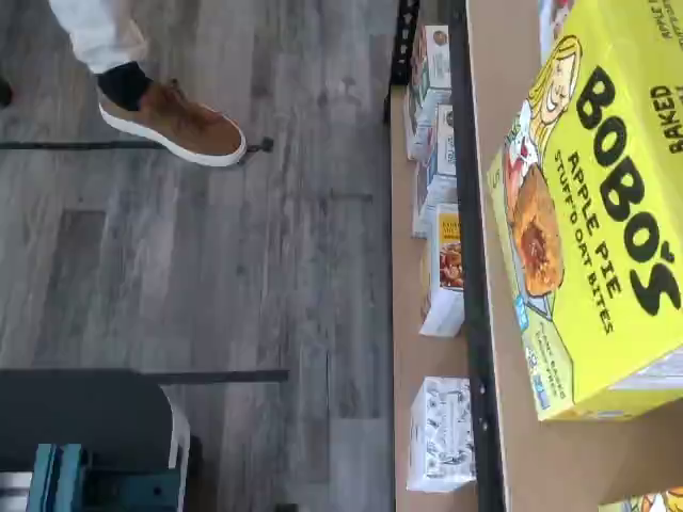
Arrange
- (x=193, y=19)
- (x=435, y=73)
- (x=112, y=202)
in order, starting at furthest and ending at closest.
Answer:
(x=193, y=19) → (x=112, y=202) → (x=435, y=73)

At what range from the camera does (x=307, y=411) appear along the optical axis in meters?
1.086

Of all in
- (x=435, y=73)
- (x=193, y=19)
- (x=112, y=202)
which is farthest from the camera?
(x=193, y=19)

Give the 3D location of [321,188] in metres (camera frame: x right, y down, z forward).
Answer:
(-0.057, -0.157, 1.269)

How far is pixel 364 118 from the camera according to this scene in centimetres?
133.3

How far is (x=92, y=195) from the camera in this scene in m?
1.268

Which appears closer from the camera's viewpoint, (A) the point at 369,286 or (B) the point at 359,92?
(A) the point at 369,286

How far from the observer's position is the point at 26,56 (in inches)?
55.63

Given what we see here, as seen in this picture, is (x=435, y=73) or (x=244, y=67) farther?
(x=244, y=67)

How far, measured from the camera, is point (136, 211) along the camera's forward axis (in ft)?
4.106

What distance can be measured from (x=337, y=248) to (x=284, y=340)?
20.6 centimetres

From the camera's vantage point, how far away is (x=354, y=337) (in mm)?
1143

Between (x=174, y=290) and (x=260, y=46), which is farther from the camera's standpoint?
(x=260, y=46)

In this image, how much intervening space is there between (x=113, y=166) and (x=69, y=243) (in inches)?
7.04

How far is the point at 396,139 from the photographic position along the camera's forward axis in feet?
4.034

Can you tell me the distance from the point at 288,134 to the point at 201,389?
54.2 centimetres

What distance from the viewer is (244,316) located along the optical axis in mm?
1161

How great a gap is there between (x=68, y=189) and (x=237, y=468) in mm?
645

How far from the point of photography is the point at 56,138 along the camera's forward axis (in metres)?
1.330

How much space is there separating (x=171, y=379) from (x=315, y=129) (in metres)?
0.572

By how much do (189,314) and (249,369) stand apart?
0.504 feet

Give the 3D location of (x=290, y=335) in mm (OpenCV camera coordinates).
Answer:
(-107, 121, 1145)

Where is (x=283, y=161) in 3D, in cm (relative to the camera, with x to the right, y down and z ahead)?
(-13.6, -21.4, 129.4)
